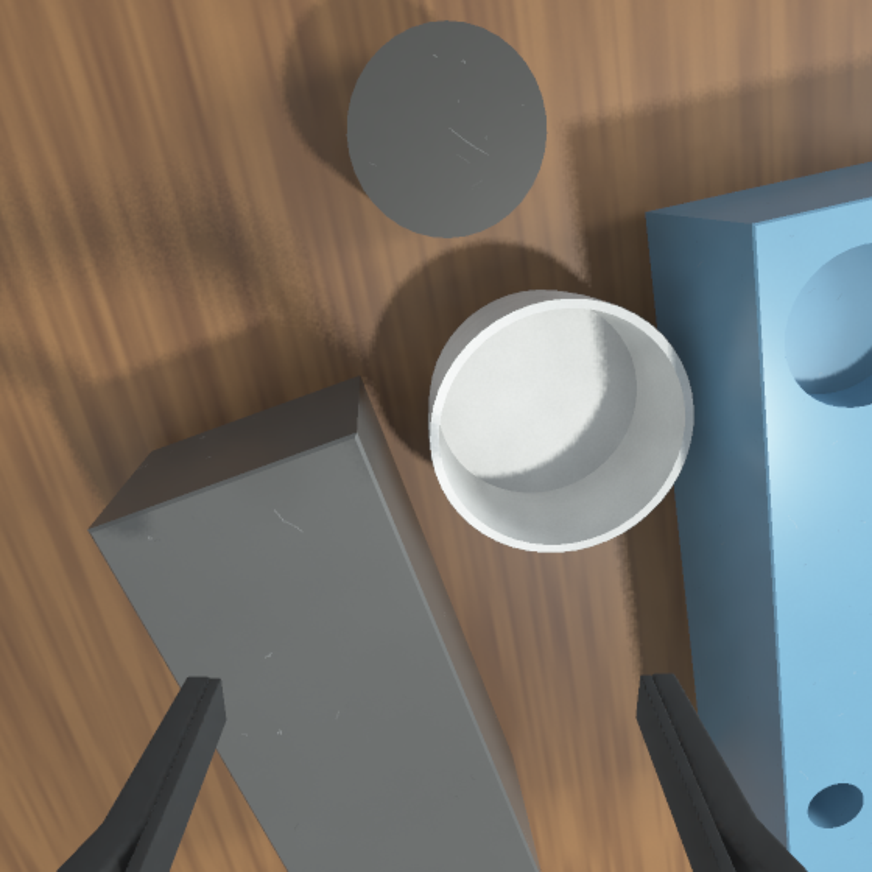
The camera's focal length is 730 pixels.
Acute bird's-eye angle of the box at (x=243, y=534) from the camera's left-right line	71°
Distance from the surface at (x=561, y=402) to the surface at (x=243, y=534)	10.0 centimetres
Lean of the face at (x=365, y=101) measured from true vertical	90°
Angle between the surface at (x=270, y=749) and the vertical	90°
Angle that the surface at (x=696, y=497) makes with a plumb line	0°
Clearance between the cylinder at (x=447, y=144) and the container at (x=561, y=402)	2.1 centimetres
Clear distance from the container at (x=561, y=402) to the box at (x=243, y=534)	1.2 centimetres
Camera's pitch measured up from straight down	20°
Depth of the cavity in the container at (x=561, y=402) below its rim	3.0 centimetres
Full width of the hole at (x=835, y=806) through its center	1.6 centimetres
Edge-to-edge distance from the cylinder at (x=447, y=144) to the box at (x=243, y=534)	4.4 centimetres
